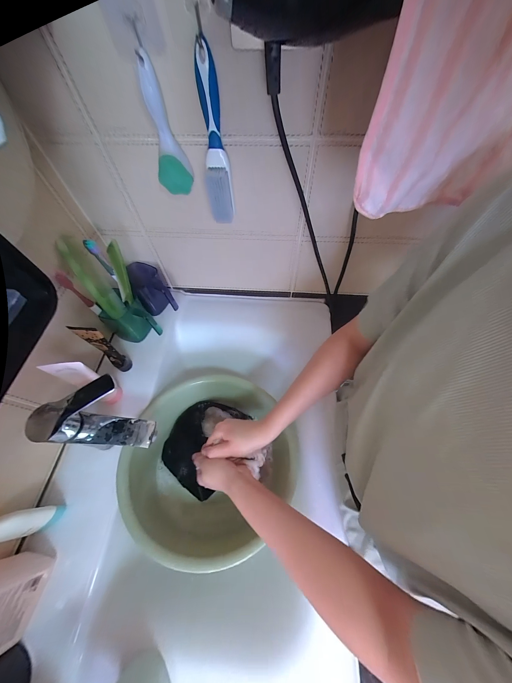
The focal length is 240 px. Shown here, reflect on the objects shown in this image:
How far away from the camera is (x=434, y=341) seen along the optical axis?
20.5 centimetres

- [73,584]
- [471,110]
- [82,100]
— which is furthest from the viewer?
[73,584]

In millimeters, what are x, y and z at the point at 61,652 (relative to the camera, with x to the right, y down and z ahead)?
(-264, 421, 321)

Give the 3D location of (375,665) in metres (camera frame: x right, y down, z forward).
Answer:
(0.101, 0.274, 0.200)

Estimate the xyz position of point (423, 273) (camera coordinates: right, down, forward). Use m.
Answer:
(0.163, -0.066, 0.230)

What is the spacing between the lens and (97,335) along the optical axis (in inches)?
15.43

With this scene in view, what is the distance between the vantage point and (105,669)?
1.008 feet

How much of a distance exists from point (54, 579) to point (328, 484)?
0.44 meters

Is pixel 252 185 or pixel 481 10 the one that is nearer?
pixel 481 10

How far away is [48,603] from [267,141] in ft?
2.37

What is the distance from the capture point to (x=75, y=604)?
1.136ft

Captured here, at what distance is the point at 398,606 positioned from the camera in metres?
0.22

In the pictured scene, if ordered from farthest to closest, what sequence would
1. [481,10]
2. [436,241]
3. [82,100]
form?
[82,100] → [436,241] → [481,10]

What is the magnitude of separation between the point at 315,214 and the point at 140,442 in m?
0.46

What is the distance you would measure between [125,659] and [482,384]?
0.54 meters

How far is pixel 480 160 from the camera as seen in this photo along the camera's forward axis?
0.21 meters

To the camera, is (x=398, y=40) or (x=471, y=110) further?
(x=471, y=110)

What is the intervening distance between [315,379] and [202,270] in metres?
0.36

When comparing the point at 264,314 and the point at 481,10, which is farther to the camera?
the point at 264,314

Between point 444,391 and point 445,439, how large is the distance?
0.119 ft

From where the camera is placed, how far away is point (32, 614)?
0.34 meters

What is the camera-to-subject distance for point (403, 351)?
236 mm

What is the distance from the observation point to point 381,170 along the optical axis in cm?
18.5
